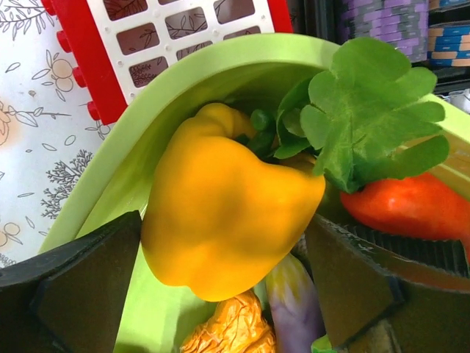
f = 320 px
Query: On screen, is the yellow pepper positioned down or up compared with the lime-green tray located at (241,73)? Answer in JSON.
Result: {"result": "down"}
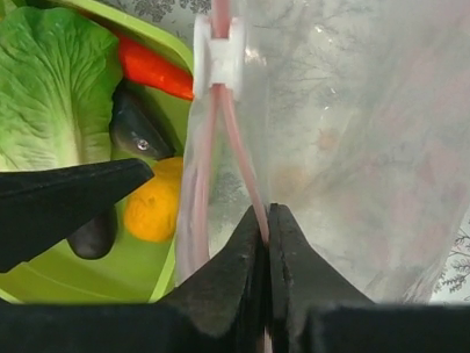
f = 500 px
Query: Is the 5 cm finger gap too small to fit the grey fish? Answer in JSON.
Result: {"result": false}
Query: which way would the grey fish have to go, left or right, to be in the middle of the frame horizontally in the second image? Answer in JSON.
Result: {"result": "right"}
